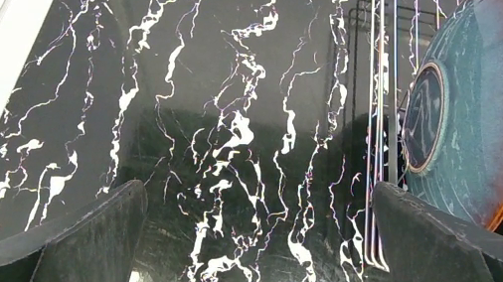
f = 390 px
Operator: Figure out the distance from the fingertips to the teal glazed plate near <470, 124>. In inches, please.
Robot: ~6.9 in
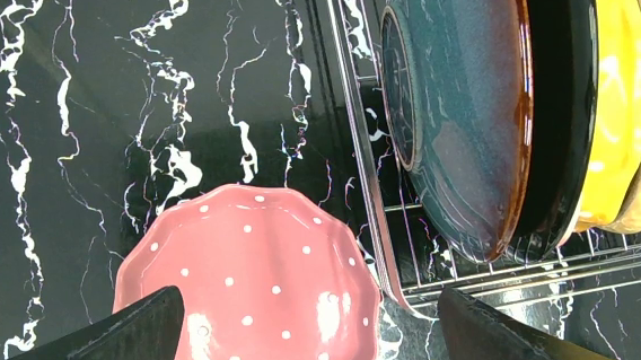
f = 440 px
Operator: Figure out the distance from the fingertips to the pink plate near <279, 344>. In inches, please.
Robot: ~7.7 in
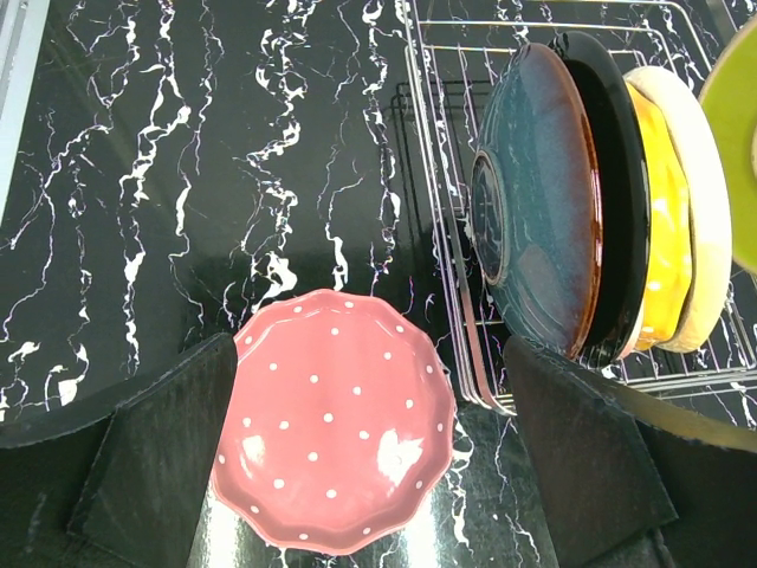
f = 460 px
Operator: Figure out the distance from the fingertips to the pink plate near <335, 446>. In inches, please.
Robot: ~9.4 in
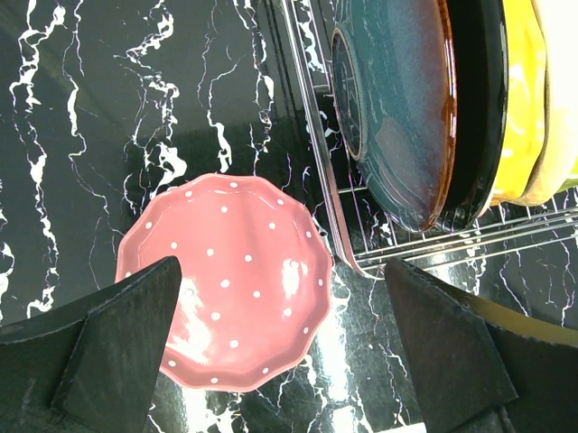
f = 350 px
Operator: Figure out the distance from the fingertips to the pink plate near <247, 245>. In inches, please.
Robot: ~7.5 in
